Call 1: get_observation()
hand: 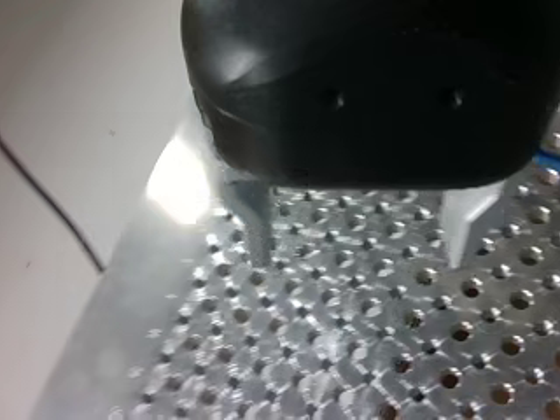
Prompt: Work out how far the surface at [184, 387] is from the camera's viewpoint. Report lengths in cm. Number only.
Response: 25.2

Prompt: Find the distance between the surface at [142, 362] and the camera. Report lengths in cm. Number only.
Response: 26.6

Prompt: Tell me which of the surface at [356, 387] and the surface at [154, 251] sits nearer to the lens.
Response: surface at [356, 387]

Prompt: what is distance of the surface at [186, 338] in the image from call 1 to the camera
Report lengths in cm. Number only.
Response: 26.5

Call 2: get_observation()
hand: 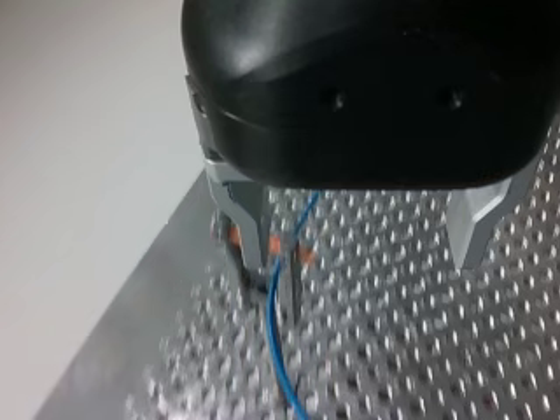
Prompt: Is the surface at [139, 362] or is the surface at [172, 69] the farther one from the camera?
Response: surface at [172, 69]

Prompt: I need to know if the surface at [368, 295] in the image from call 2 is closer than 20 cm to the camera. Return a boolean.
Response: False

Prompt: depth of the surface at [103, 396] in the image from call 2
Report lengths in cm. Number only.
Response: 33.6

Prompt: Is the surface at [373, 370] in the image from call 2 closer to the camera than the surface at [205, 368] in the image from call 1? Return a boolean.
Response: False

